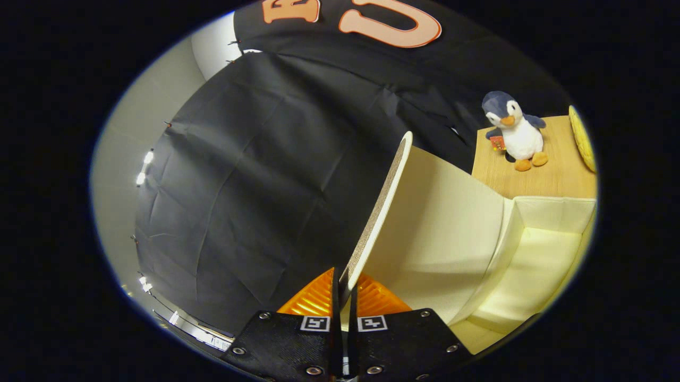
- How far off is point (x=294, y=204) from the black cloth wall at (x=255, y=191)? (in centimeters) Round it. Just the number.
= 18
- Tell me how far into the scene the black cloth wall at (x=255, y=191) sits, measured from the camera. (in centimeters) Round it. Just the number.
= 66
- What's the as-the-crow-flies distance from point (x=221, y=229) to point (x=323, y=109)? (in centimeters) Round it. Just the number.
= 78
